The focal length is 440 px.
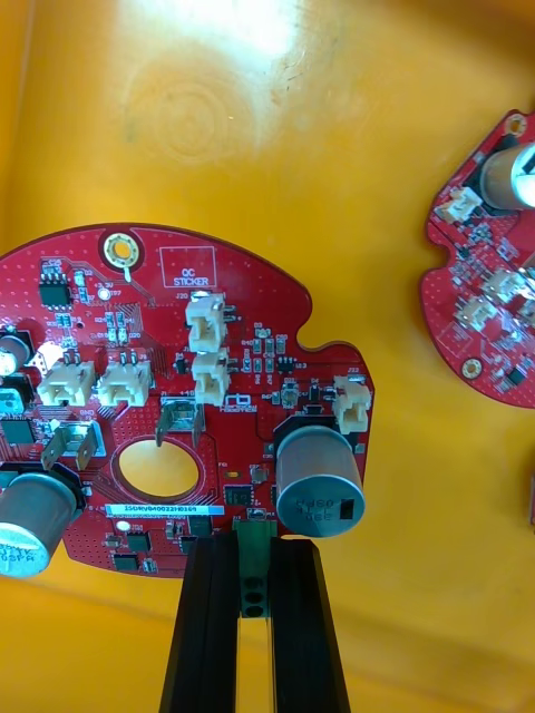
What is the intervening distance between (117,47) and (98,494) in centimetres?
11.8

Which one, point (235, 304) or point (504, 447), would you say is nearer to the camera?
point (235, 304)

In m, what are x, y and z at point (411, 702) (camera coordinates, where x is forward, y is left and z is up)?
(0.224, -0.080, -0.185)

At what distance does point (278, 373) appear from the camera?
0.097m

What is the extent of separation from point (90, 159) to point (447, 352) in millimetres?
122

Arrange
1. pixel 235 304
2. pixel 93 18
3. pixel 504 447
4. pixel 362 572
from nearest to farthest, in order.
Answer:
1. pixel 235 304
2. pixel 93 18
3. pixel 504 447
4. pixel 362 572

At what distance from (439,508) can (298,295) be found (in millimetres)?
133

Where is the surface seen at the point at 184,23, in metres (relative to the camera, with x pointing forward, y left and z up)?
(0.113, 0.019, 0.084)

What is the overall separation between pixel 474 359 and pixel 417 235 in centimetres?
4.3

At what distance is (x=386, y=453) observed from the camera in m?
0.166

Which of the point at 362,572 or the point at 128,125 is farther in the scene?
the point at 362,572

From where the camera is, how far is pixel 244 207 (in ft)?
0.429

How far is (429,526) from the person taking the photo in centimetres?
18.1

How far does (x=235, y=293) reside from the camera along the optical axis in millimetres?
90

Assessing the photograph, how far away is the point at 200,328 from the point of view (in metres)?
0.087

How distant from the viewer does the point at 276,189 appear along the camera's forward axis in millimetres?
129

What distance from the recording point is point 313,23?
112 mm

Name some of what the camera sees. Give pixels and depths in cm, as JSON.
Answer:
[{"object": "round red circuit board", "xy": [167, 368], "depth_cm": 9.7}]
